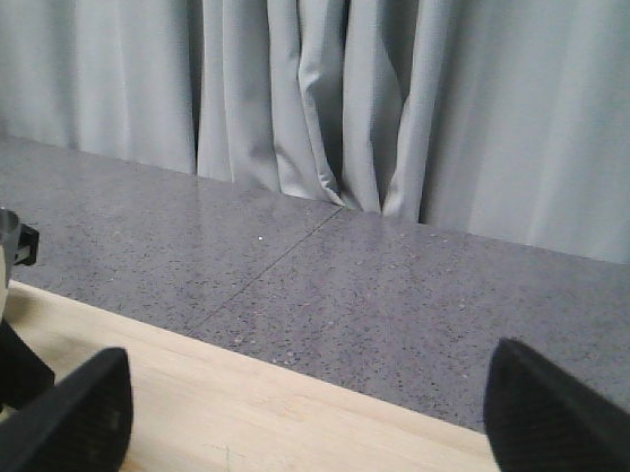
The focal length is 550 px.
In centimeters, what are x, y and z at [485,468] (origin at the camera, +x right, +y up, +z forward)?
(7.8, -10.6, 25.5)

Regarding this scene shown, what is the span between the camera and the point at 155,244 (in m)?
0.498

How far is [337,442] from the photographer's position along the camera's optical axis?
0.864ft

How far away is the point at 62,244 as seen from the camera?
48.3cm

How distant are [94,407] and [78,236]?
0.441 meters

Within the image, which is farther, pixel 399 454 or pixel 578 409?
pixel 399 454

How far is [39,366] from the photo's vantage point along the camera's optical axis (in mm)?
214

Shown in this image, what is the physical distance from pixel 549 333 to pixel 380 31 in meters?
0.317

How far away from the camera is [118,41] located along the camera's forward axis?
2.237ft

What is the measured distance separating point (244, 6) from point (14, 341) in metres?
0.473

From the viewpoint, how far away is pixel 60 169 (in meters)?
0.676

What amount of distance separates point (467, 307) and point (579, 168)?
0.197 meters

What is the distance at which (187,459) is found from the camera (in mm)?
247

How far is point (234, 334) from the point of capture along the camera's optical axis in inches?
14.69

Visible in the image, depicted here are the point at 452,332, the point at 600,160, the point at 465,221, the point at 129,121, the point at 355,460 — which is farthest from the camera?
the point at 129,121

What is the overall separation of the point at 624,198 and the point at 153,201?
1.542 feet

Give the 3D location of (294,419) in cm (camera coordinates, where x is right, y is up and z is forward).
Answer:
(-1.0, -9.1, 27.5)

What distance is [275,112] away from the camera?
627mm

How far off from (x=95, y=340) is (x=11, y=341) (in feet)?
0.387

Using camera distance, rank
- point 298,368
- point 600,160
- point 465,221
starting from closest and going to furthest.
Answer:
point 298,368
point 600,160
point 465,221

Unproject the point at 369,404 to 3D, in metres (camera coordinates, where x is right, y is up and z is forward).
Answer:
(0.028, -0.088, 0.288)

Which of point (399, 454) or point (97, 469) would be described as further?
point (399, 454)

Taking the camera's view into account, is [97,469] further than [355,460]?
No
